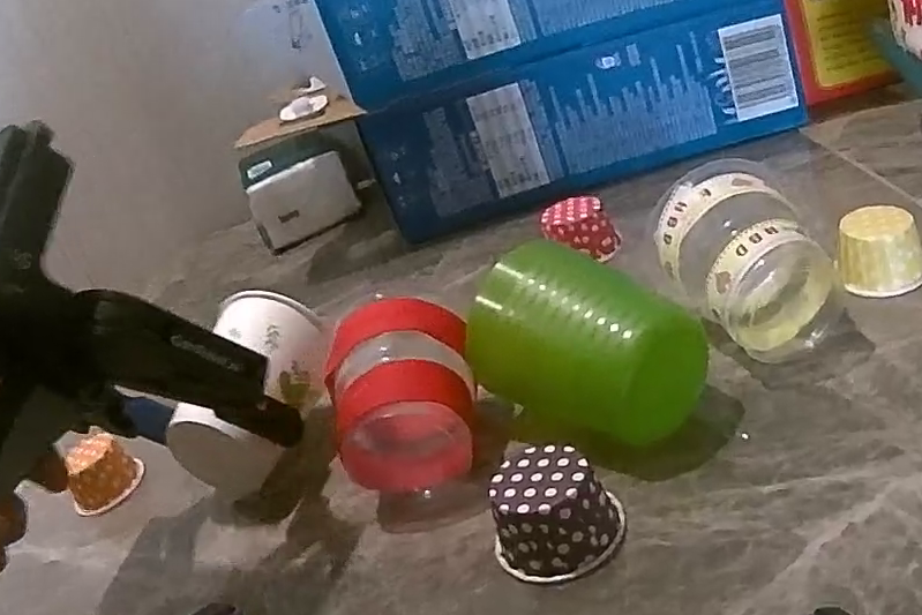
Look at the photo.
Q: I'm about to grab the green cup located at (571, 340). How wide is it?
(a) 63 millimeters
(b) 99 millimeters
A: a
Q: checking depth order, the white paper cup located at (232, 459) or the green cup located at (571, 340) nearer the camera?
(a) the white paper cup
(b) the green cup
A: b
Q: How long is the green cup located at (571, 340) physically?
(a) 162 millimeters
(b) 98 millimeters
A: b
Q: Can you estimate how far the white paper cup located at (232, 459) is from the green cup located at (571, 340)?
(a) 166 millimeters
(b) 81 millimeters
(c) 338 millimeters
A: a
